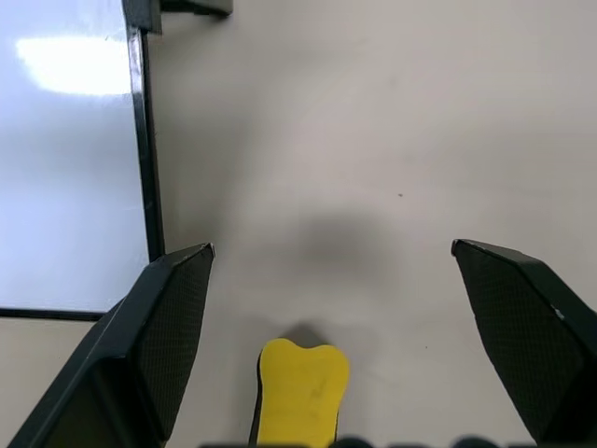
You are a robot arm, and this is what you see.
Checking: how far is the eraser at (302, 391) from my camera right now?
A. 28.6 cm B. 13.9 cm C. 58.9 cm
B. 13.9 cm
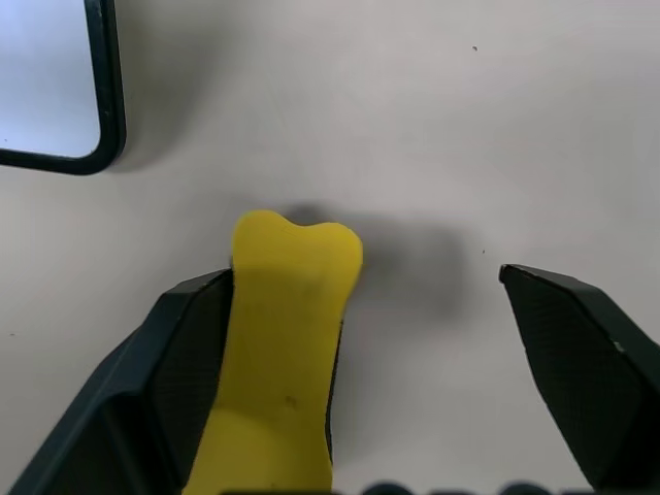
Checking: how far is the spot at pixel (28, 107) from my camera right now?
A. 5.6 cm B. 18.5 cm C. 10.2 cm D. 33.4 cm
C. 10.2 cm
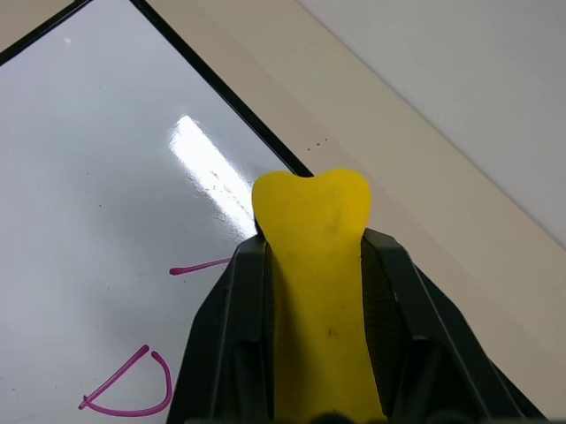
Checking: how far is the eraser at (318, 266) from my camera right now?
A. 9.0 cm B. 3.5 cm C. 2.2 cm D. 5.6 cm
A. 9.0 cm
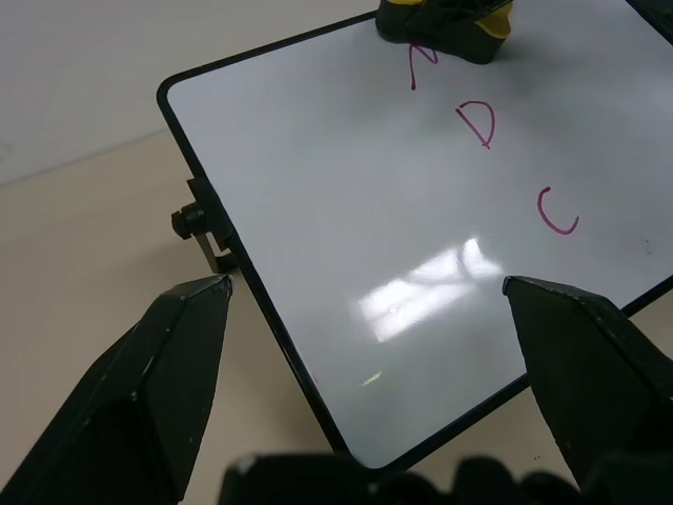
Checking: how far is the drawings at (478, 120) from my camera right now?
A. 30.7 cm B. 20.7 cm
B. 20.7 cm
